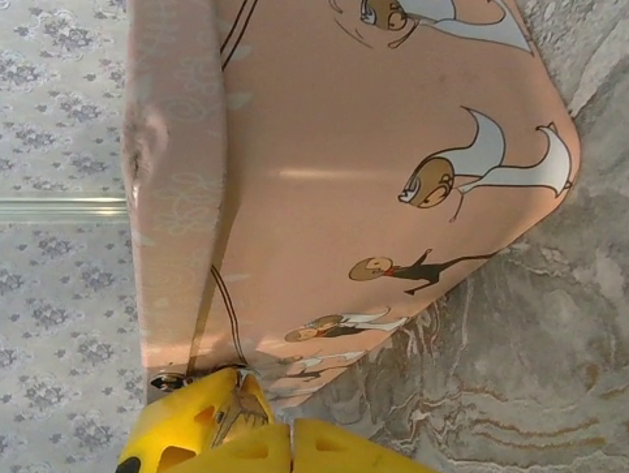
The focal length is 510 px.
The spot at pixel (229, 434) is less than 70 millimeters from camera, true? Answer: no
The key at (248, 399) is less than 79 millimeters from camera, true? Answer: no
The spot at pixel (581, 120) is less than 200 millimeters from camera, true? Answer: yes
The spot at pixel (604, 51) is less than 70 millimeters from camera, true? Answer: no
